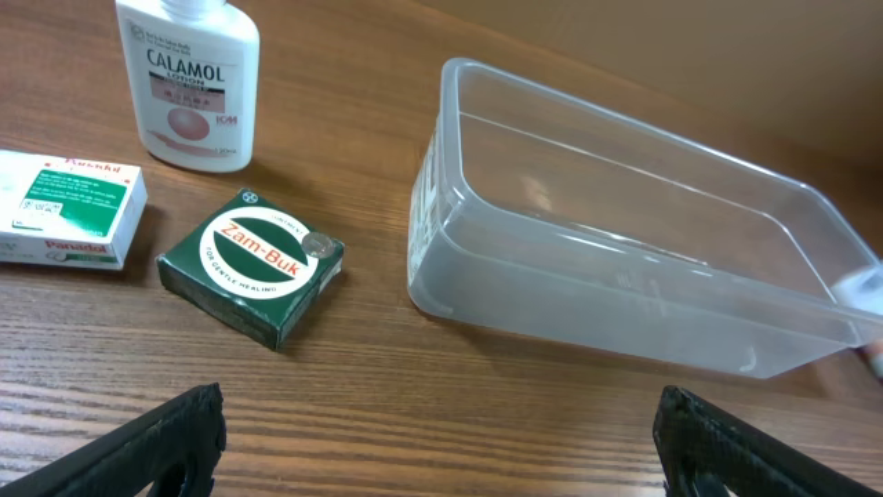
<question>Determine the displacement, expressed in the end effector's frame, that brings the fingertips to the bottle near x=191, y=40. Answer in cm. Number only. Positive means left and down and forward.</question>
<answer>(+11.7, -6.8, +15.9)</answer>
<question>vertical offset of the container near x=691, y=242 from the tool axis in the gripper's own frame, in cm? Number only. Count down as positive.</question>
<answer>+9.7</answer>
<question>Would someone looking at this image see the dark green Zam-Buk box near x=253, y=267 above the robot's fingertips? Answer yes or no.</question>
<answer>Yes</answer>
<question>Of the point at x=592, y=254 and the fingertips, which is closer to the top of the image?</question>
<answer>The point at x=592, y=254</answer>
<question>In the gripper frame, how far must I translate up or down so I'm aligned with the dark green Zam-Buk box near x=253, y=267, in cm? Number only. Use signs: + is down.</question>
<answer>+3.1</answer>
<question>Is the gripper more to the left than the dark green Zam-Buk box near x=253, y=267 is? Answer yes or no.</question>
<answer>No</answer>
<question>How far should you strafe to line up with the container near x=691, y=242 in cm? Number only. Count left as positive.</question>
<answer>-22.2</answer>
